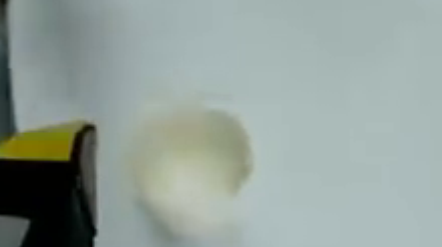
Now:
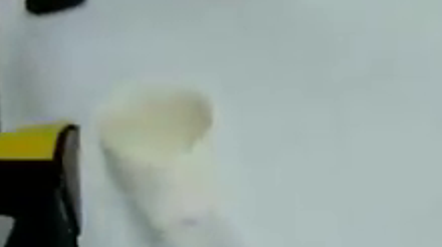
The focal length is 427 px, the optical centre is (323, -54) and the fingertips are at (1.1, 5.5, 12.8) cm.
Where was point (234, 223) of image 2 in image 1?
[249, 210]
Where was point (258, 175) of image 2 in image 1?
[279, 153]
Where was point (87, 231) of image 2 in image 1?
[103, 232]
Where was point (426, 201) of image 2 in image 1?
[439, 204]
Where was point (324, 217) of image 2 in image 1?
[338, 210]
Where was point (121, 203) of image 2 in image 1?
[140, 200]
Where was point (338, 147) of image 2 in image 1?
[363, 128]
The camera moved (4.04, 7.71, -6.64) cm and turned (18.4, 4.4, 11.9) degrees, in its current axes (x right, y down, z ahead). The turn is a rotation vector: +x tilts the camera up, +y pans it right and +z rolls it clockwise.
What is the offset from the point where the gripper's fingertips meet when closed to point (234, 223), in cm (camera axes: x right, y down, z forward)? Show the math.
In image 1: (249, 210)
Lens distortion: significant, but it mostly cancels in the depth
Without the rotation = (249, 210) rotated by (-18.4, -4.4, -11.9) degrees = (278, 482)
Parallax in y = 482 - 223 = 259 px
Pixels from centre = 482 - (-54) = 536 px
Depth = (focal length * move down - pixels from centre * move ahead) / parallax = (427 * 7.71 - 536 * (-6.64)) / 259 = (3292.17 - (-3559.04)) / 259 = 6851.21 / 259 = 26.5 cm
Right of the camera ≈ -6.7 cm
Down from the camera ≈ 20.8 cm
From the fingertips = (right, down, depth) - fingertips = (-6.7, 20.8, 26.5) - (1.1, 5.5, 12.8) = (-7.8, 15.3, 13.7) cm
Would closing now pinch that exact spot? no
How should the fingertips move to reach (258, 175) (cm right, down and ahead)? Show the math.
In image 1: (279, 153)
Lens distortion: significant, but it mostly cancels in the depth
Without the rotation = (279, 153) rotated by (-18.4, -4.4, -11.9) degrees = (302, 375)
Parallax in y = 375 - 175 = 200 px
Pixels from centre = 375 - (-54) = 429 px
Depth = (focal length * move down - pixels from centre * move ahead) / parallax = (427 * 7.71 - 429 * (-6.64)) / 200 = (3292.17 - (-2848.56)) / 200 = 6140.73 / 200 = 30.7 cm
Right of the camera ≈ -5.3 cm
Down from the camera ≈ 18.6 cm
From the fingertips = (right, down, depth) - fingertips = (-5.3, 18.6, 30.7) - (1.1, 5.5, 12.8) = (-6.4, 13.1, 17.9) cm
Would closing now pinch that exact spot? no
